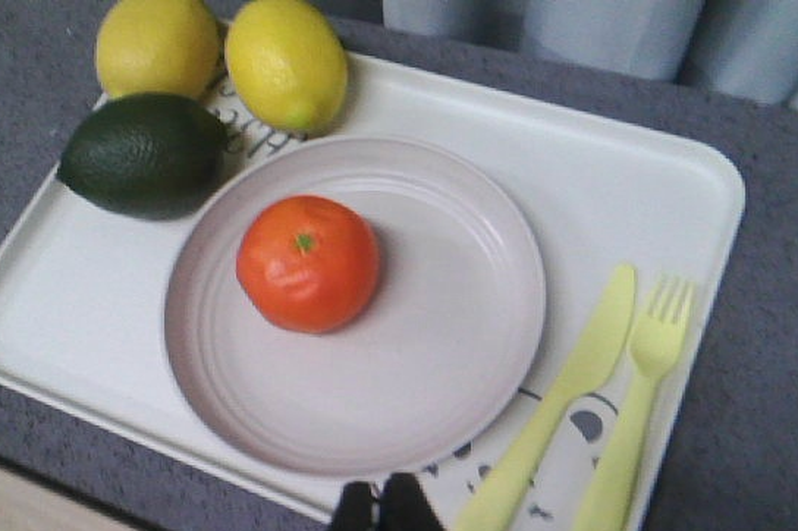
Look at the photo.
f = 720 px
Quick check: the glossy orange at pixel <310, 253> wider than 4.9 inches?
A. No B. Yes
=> A.
